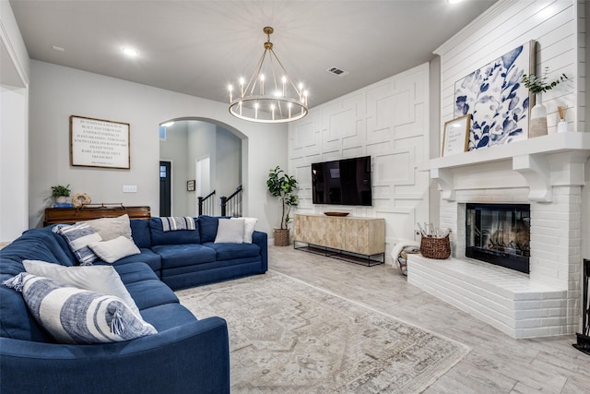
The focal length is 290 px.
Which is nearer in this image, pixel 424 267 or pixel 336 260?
pixel 424 267

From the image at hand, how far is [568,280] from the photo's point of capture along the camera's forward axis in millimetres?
2309

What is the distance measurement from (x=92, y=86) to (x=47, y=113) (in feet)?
2.43

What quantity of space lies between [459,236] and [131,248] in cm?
379

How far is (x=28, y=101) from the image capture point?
12.3 ft

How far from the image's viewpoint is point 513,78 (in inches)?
109

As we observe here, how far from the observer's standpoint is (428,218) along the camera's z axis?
4.10 m

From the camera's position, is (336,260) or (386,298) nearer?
(386,298)

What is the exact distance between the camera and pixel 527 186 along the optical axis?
265cm

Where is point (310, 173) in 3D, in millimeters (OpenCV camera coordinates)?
(325, -493, 6223)

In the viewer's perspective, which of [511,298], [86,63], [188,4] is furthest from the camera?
[86,63]

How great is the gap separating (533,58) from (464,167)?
1171 mm

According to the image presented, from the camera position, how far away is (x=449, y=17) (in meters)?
3.11

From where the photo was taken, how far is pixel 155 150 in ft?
16.8

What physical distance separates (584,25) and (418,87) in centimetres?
200

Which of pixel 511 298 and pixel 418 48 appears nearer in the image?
pixel 511 298

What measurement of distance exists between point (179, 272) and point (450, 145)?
11.6 feet

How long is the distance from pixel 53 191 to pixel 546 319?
5.85 metres

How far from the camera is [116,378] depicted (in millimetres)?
975

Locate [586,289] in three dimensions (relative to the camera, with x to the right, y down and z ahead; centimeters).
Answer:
(215, 68, 214)

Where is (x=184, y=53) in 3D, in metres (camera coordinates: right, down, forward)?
(-1.47, -1.92, 3.88)

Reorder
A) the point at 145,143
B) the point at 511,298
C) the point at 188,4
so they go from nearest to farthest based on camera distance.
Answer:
the point at 511,298
the point at 188,4
the point at 145,143

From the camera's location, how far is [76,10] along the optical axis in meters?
3.01
